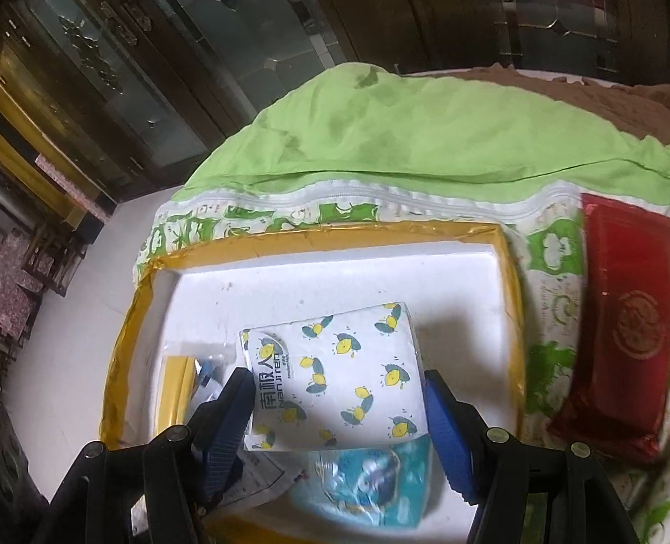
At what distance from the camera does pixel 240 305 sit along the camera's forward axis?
23.2 cm

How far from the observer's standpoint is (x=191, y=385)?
19.2 centimetres

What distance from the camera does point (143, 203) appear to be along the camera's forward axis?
5.651 feet

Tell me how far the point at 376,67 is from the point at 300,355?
0.344 m

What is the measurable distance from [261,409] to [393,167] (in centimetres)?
17.4

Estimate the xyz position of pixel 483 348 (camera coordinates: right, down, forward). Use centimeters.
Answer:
(8.3, 4.2, 15.3)

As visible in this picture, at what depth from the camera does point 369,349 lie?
4.39 inches

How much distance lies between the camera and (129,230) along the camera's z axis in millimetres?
1629

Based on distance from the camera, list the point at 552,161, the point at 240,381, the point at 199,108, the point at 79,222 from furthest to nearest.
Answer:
1. the point at 79,222
2. the point at 199,108
3. the point at 552,161
4. the point at 240,381

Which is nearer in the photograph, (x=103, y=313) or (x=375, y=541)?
(x=375, y=541)

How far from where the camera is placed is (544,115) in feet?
0.594

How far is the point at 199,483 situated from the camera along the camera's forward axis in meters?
0.059

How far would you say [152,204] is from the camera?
1635 millimetres

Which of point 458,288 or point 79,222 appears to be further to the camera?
point 79,222

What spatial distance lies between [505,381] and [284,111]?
302 millimetres

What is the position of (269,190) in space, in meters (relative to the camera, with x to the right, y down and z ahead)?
(-0.054, -0.068, 0.244)

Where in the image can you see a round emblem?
(623, 328)

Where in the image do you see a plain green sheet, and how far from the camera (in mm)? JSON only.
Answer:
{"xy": [413, 139], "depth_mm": 219}

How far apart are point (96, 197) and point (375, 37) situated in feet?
7.814
